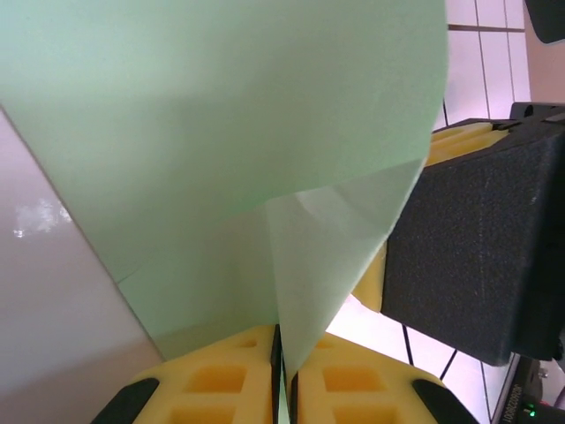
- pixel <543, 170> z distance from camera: 0.072 meters
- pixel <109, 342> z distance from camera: 0.077 meters
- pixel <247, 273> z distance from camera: 0.105 meters
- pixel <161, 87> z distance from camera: 0.087 meters
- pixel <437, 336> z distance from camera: 0.092 meters
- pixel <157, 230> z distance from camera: 0.086 meters
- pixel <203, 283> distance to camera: 0.095 meters
